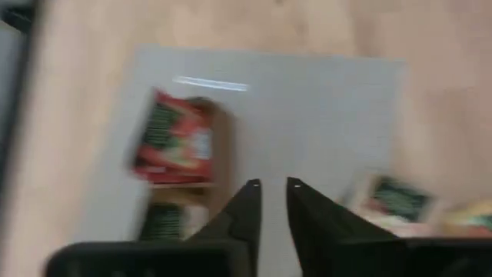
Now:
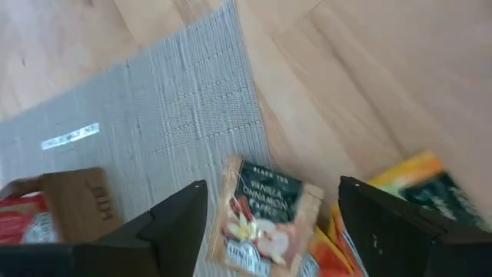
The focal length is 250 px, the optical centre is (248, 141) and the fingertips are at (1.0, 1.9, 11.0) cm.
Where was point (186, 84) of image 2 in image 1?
[337, 94]
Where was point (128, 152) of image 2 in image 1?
[261, 118]
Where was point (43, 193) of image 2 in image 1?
[205, 114]
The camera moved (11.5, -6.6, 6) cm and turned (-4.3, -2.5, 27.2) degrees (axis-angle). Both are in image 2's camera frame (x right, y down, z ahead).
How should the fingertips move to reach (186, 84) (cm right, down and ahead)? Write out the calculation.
Same point in image 1: (337, 94)
Lens distortion: small
With the camera's turn undone = (337, 94) rotated by (4.3, 2.5, -27.2) degrees = (314, 34)
Parallax in x = 314 - 186 = 128 px
Pixels from centre = 314 - 248 = 66 px
Depth = (focal length × move right - pixels from centre × move ahead) / parallax = (250 × 11.5 - 66 × 6) / 128 = (2875 - 396) / 128 = 2479 / 128 = 19.4 cm
Right of the camera = (x - centre x) × depth / focal length = (186 - 248) × 19.4 / 250 = -4.8 cm
Down from the camera = (y - centre y) × depth / focal length = (84 - 141) × 19.4 / 250 = -4.4 cm
Offset = (right, down, depth) - fingertips = (-4.8, -4.4, 19.4) - (1.0, 1.9, 11.0) = (-5.8, -6.3, 8.4) cm
Between the fingers? no
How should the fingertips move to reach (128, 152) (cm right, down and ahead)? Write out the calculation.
Same point in image 1: (261, 118)
Lens distortion: small
With the camera's turn undone = (261, 118) rotated by (4.3, 2.5, -27.2) degrees = (255, 94)
Parallax in x = 255 - 128 = 127 px
Pixels from centre = 255 - 248 = 7 px
Depth = (focal length × move right - pixels from centre × move ahead) / parallax = (250 × 11.5 - 7 × 6) / 127 = (2875 - 42) / 127 = 2833 / 127 = 22.3 cm
Right of the camera = (x - centre x) × depth / focal length = (128 - 248) × 22.3 / 250 = -10.7 cm
Down from the camera = (y - centre y) × depth / focal length = (152 - 141) × 22.3 / 250 = 1.0 cm
Offset = (right, down, depth) - fingertips = (-10.7, 1.0, 22.3) - (1.0, 1.9, 11.0) = (-11.7, -0.9, 11.3) cm
Between the fingers? no
